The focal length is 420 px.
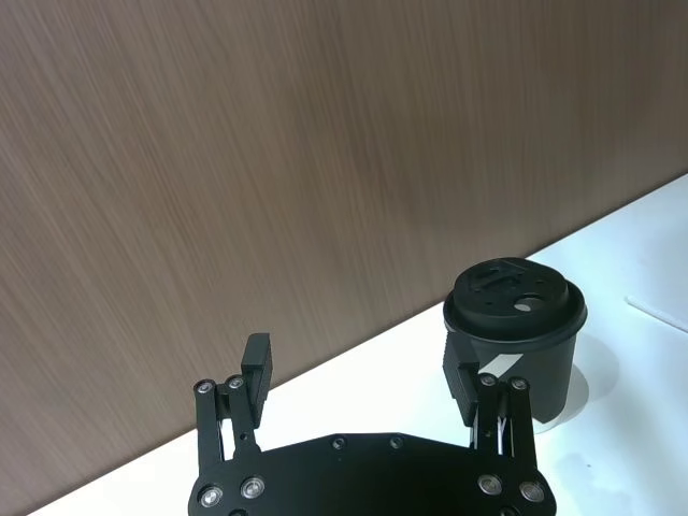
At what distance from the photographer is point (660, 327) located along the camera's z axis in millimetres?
363

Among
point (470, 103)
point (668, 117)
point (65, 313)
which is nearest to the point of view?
point (65, 313)

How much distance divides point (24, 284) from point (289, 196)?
0.214 m

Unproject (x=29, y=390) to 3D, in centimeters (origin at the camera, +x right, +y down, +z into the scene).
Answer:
(-25.0, 10.4, 33.4)

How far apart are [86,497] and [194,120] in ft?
1.080

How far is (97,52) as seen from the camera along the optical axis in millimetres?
289

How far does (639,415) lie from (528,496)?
247 mm

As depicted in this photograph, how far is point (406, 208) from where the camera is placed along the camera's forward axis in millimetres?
434

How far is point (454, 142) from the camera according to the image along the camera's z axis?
0.434 meters

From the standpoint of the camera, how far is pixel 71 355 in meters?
0.339

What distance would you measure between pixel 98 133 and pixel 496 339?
308 mm

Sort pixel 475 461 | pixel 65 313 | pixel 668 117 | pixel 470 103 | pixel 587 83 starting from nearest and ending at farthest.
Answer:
pixel 475 461 → pixel 65 313 → pixel 470 103 → pixel 587 83 → pixel 668 117

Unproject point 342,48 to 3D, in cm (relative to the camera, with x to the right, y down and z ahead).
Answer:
(-0.1, -18.0, 35.8)

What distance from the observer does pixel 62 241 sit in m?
0.314

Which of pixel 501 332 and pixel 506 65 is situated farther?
pixel 506 65

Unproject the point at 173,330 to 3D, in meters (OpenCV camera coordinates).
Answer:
(-0.148, 0.062, 0.368)

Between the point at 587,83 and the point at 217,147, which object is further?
the point at 587,83

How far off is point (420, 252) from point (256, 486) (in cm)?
36.6

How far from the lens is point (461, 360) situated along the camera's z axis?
0.536 ft

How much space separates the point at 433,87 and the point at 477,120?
66mm

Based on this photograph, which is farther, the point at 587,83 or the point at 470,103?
the point at 587,83

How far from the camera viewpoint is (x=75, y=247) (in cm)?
31.9

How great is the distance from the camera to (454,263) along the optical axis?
483 mm
